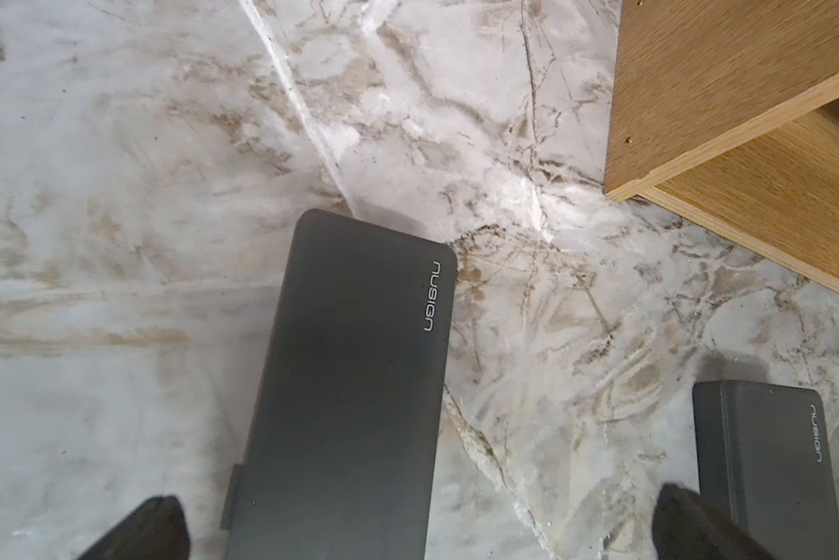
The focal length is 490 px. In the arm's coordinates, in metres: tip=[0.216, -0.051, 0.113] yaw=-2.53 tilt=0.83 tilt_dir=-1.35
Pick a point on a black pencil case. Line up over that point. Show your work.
Black pencil case: at (344, 429)
Going straight down, the gripper lands at: (330, 465)
Offset right in the picture ≈ 0.005 m
Offset up in the picture ≈ 0.011 m
Picture right, in the arm's axes = (cos(yaw), sin(yaw)) = (cos(-2.53), sin(-2.53)) = (-0.819, -0.574)
Picture up, in the arm's axes = (-sin(yaw), cos(yaw)) = (0.574, -0.819)
Move = offset right · picture right + offset up · picture up = 0.005 · (-0.819, -0.574) + 0.011 · (0.574, -0.819) = (0.002, -0.012) m
New position = tip + move = (0.216, -0.051) + (0.002, -0.012) = (0.218, -0.063) m
Distance to move = √(0.002² + (-0.012)²) = 0.012 m
Already lined up (within 0.02 m)? 0.012 < 0.02, so yes
